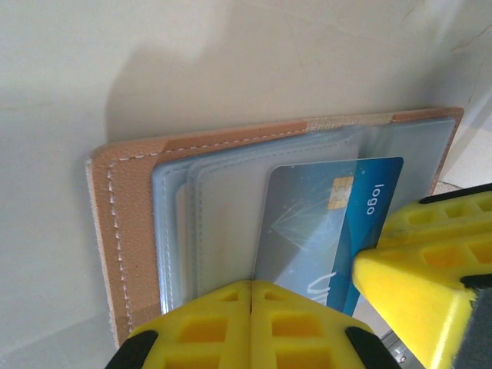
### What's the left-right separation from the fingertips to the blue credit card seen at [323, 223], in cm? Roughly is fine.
Close to 2 centimeters to the right.

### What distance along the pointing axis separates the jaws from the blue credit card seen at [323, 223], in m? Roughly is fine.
Roughly 0.01 meters.

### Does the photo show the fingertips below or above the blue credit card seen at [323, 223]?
In the photo, the fingertips are below the blue credit card seen at [323, 223].

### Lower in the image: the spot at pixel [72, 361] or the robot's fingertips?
The spot at pixel [72, 361] is lower in the image.

